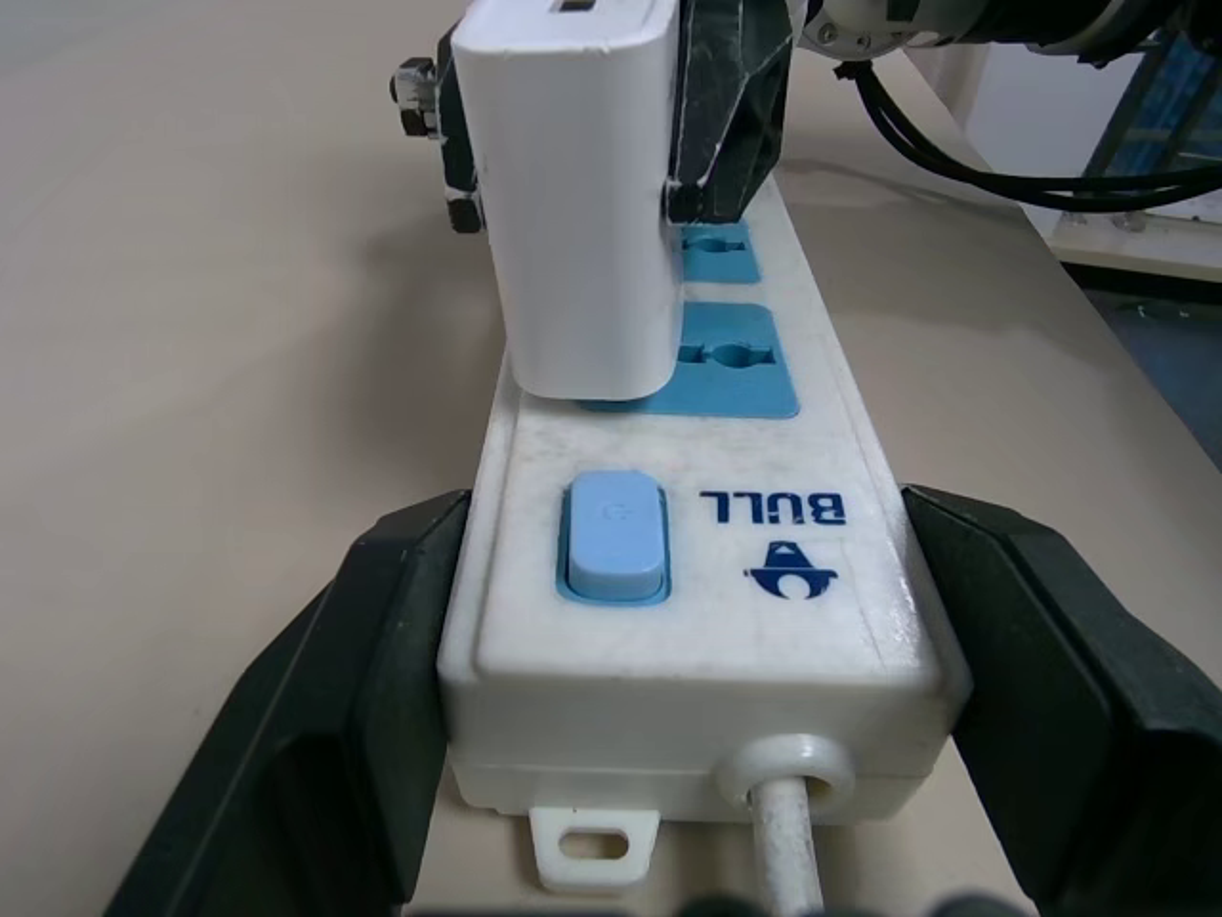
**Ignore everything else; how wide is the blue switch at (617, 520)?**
Probably around 1.1 centimetres.

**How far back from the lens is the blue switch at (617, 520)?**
I'd estimate 8.9 centimetres.

